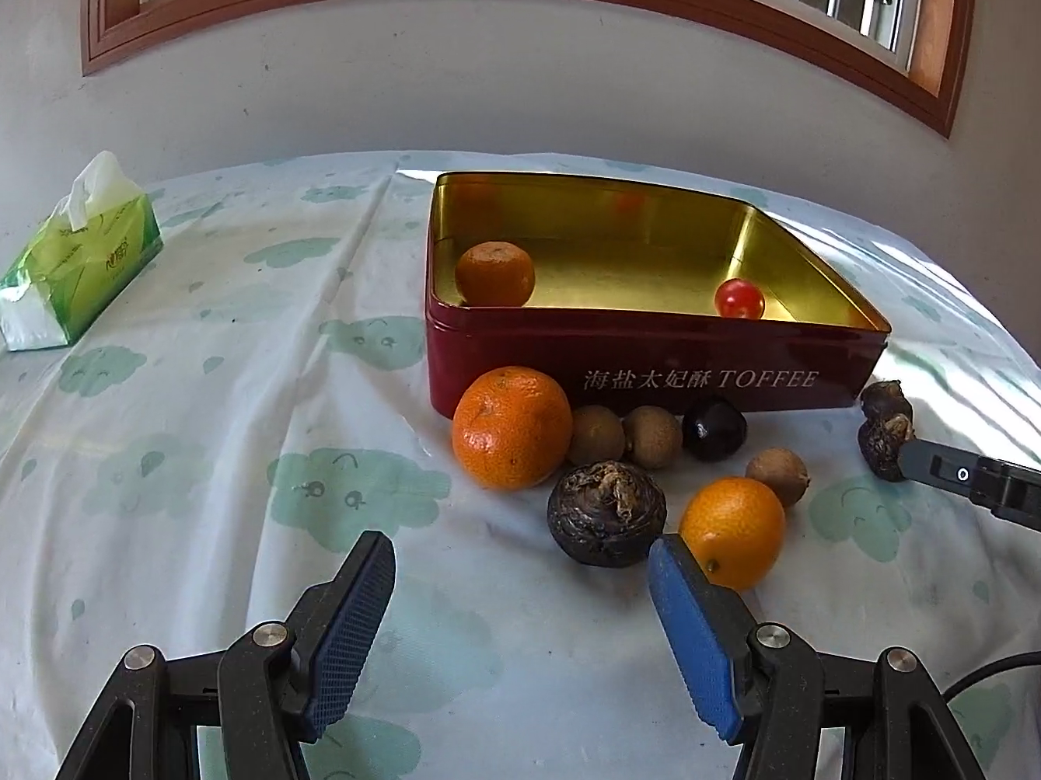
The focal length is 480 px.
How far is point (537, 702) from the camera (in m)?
0.114
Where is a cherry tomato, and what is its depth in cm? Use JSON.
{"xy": [739, 300], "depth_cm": 24.5}
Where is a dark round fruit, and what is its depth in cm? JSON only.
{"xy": [605, 510], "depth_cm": 13.8}
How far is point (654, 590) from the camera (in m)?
0.113
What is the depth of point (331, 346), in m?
0.216
